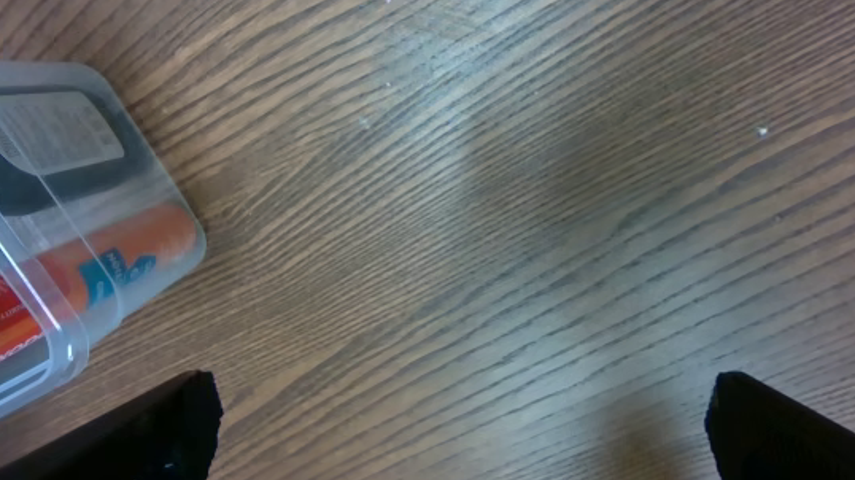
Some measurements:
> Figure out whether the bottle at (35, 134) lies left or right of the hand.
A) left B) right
A)
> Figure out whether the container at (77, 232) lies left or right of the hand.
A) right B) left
B)
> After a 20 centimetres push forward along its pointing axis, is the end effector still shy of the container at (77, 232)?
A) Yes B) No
B)
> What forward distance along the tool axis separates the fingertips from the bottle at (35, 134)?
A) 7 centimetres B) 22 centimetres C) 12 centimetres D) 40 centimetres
C)
